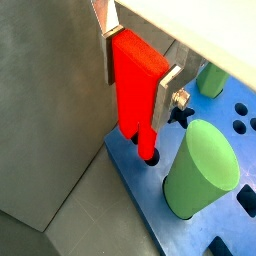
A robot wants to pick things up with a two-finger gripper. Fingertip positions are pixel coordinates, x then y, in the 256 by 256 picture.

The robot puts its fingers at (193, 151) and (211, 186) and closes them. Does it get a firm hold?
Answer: No

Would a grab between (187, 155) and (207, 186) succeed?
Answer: No

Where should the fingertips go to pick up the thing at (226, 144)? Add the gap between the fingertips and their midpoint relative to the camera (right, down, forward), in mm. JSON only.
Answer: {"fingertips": [[171, 135], [228, 212]], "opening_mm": 63, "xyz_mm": [62, 27, 134]}

